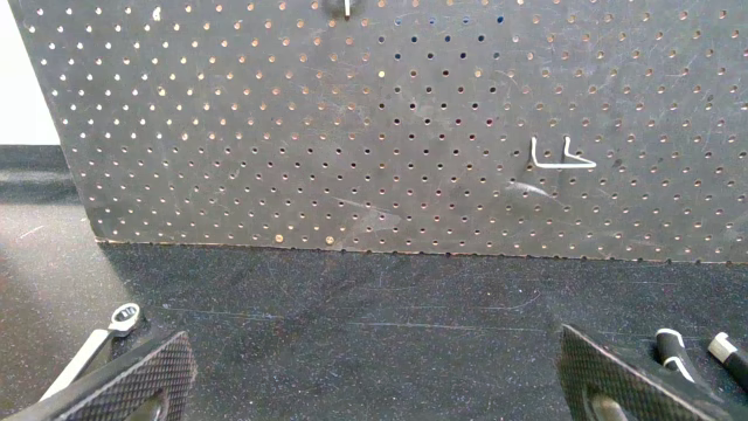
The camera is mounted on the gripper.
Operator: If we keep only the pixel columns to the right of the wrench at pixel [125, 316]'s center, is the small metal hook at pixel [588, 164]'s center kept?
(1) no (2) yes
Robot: (2)
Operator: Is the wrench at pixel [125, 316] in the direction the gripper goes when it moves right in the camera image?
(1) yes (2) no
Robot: (2)
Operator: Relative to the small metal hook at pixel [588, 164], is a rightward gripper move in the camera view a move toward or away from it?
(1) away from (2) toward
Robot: (2)
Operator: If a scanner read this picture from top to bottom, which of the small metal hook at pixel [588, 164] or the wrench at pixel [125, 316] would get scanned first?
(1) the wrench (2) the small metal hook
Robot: (2)
